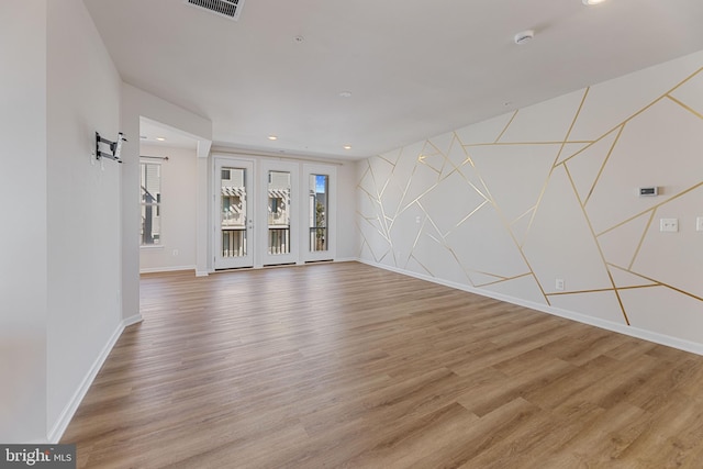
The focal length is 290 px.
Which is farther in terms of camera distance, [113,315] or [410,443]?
[113,315]

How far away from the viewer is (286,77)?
3.15 metres

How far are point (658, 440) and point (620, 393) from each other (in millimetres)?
475

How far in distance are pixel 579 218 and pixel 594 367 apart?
1.84 metres

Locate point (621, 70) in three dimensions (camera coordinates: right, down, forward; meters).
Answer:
(2.78, -1.69, 3.00)

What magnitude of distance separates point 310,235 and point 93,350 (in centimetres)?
562

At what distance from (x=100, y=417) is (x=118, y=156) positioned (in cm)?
197

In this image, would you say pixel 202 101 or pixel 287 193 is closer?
pixel 202 101

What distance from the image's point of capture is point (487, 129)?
4574 mm

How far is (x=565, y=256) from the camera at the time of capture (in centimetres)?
365

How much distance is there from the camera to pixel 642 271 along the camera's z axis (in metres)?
3.04

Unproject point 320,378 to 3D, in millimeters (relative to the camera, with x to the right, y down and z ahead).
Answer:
(-242, 1111, 2248)

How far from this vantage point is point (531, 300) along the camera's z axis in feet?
13.3

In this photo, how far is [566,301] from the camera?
3.65m

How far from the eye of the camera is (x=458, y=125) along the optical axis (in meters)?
4.86

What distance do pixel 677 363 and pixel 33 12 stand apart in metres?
5.06

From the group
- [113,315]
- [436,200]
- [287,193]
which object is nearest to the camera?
[113,315]

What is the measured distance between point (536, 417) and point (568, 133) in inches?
132

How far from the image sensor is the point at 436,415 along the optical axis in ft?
5.96

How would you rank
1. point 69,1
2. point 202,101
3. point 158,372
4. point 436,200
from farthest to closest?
point 436,200
point 202,101
point 158,372
point 69,1

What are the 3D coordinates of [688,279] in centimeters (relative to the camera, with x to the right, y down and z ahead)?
(320, 43, 277)

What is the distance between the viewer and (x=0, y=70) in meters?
1.41
